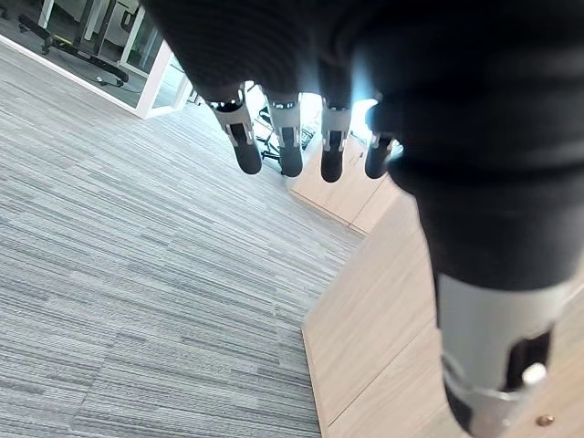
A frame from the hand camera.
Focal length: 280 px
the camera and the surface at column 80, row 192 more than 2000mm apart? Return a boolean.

False

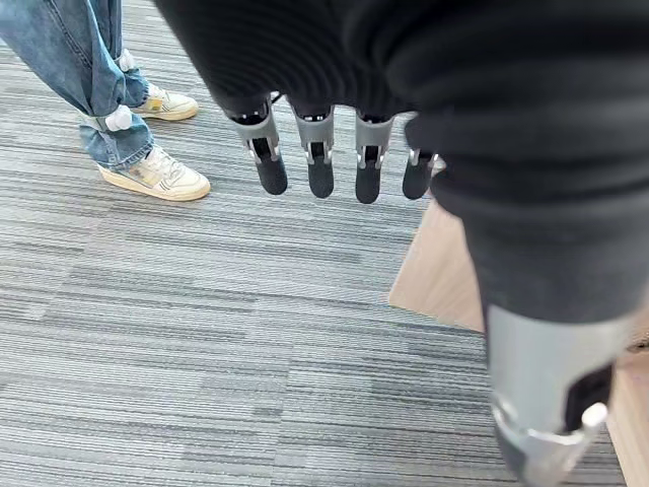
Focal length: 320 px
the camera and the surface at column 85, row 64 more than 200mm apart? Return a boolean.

True

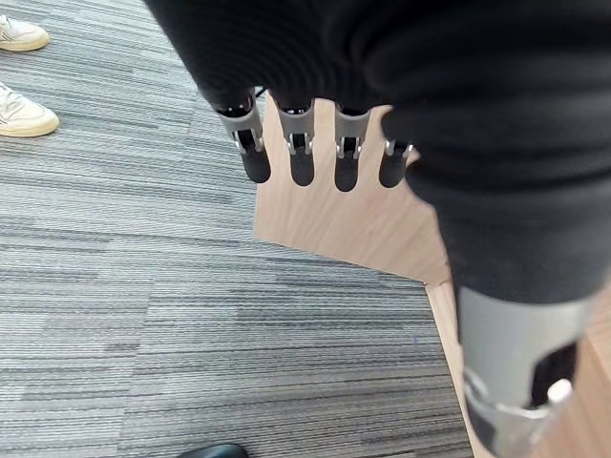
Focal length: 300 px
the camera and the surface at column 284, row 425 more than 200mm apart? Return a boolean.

True

